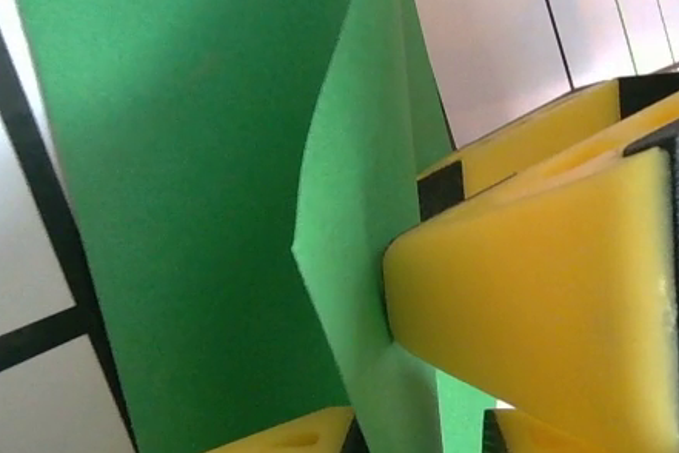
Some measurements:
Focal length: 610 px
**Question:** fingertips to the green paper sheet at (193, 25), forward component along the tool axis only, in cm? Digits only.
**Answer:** 3.6

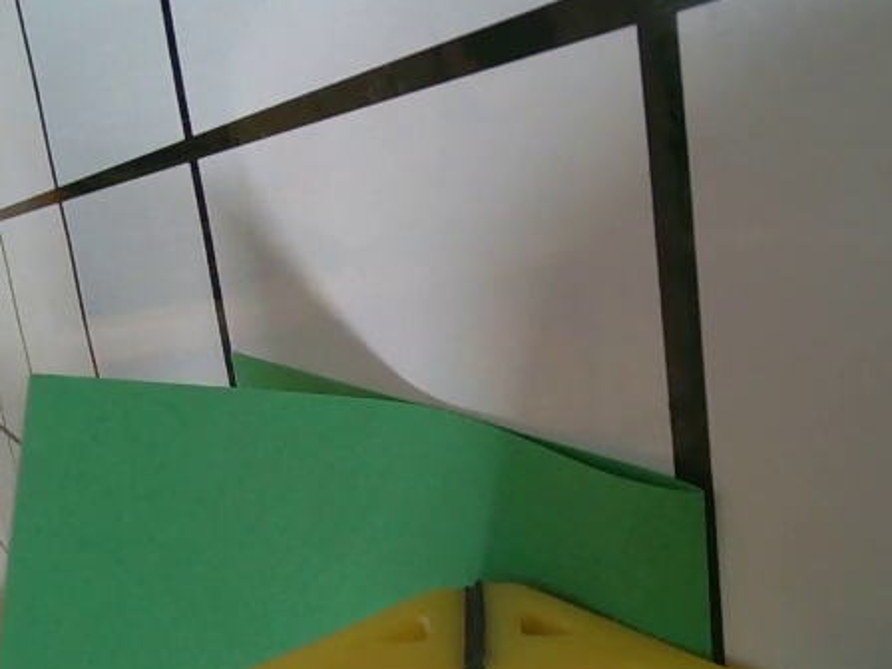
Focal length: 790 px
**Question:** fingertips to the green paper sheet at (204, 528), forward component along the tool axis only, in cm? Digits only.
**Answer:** 2.4

